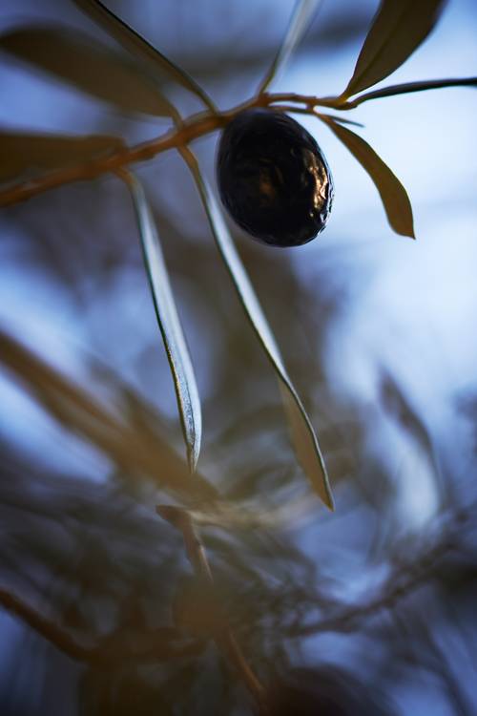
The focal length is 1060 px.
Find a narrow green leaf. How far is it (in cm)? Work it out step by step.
Position in the image: (265, 340)
Endpoints: (185, 148), (331, 506)
Apparent span = sqrt((331 - 185)**2 + (506 - 148)**2) = 387 px
True span ~ 5.2 cm
Depth = focal length * true span / apparent span = 1060 * 5.2 / 387 = 14.2 cm
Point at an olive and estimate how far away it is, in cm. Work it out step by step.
Position in the image: (274, 178)
Endpoints: (242, 112), (304, 242)
Apparent span = sqrt((304 - 242)**2 + (242 - 112)**2) = 144 px
True span ~ 1.9 cm
Depth = focal length * true span / apparent span = 1060 * 1.9 / 144 = 14.0 cm
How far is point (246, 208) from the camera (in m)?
0.139
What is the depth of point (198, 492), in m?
0.205
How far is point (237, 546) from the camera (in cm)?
20.4
